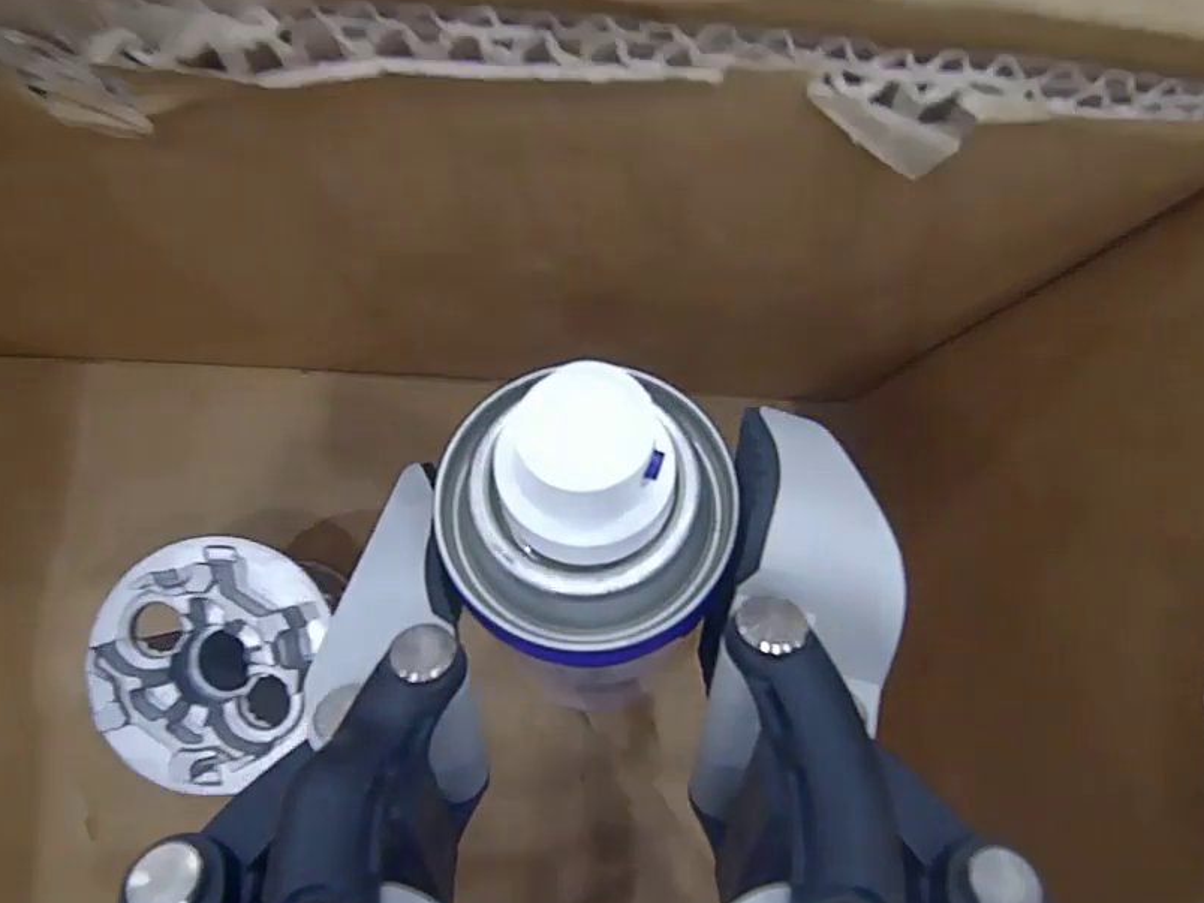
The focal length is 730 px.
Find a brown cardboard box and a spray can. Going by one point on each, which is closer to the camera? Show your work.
Brown cardboard box: pixel (1054, 340), depth ≈ 13.2 cm
Spray can: pixel (589, 494), depth ≈ 8.5 cm
Compare the depths: 8.5 < 13.2
Closer: spray can
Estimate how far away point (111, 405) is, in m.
0.227
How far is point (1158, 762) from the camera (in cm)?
10.4
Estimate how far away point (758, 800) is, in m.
0.083
